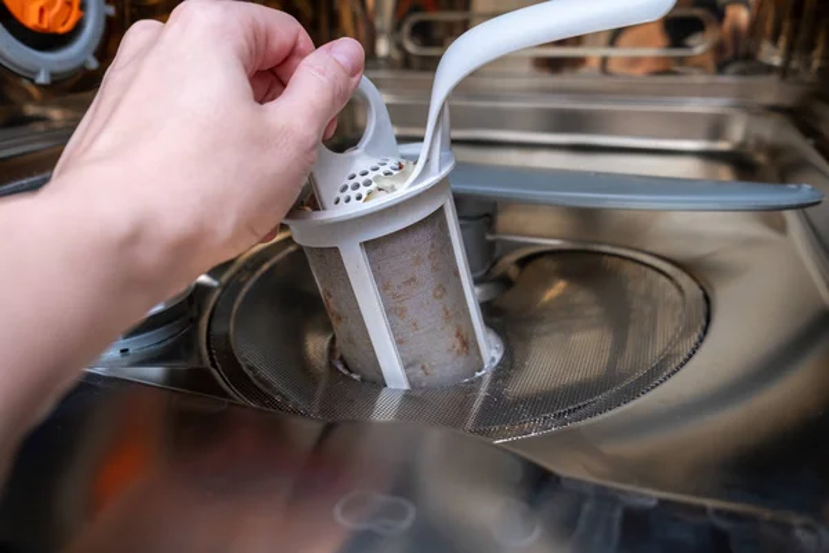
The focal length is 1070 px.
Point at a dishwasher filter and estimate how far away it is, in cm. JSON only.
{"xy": [391, 264], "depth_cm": 45.3}
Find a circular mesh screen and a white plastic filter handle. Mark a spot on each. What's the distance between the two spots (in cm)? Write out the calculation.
Circular mesh screen: pixel (539, 324), depth ≈ 55.9 cm
White plastic filter handle: pixel (358, 154), depth ≈ 44.7 cm
Offset in the image plane ≈ 11.7 cm
Depth offset = 55.9 - 44.7 = 11.2 cm
Distance = sqrt(offset in the image plane^2 + depth offset^2) = sqrt(11.7^2 + 11.2^2) = 16.2 cm
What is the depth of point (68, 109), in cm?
57.8
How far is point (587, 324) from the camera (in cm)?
54.9
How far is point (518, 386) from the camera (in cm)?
49.6
